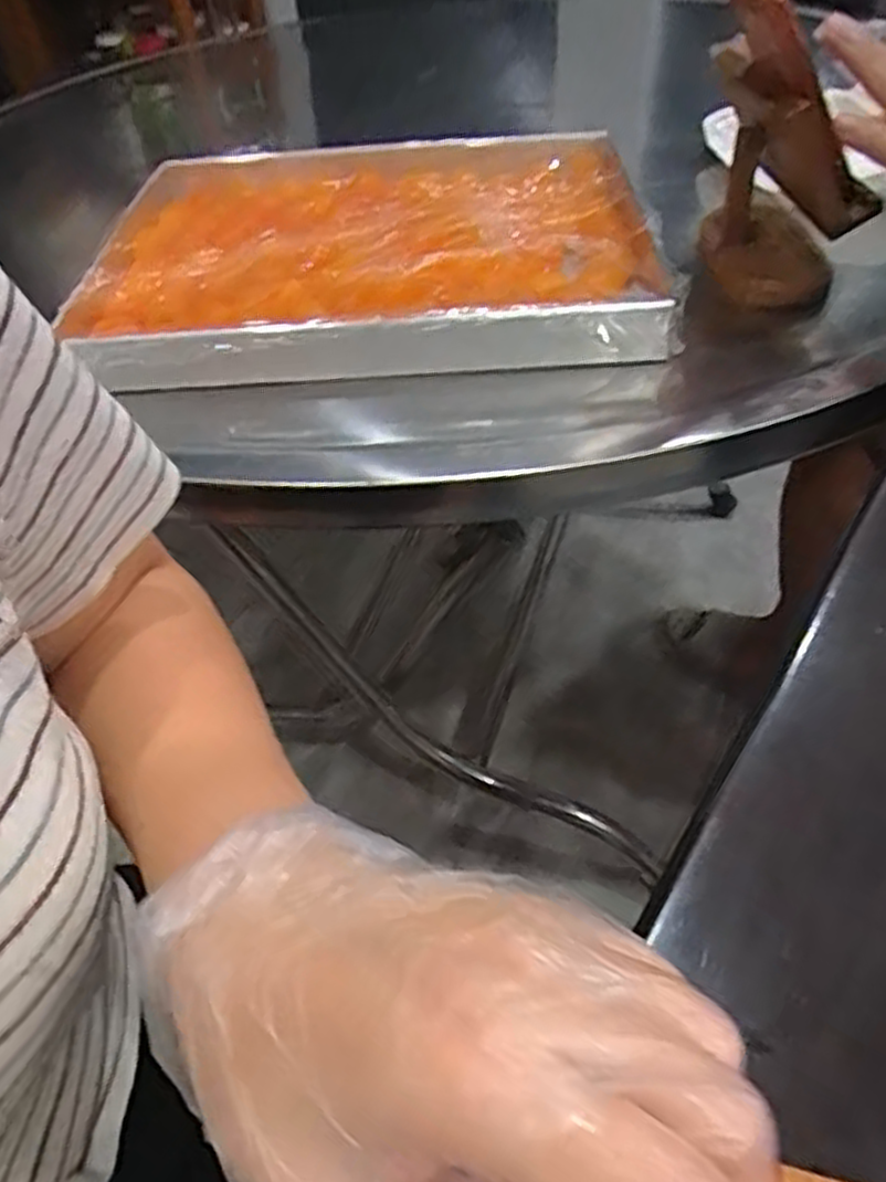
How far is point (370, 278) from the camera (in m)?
0.596
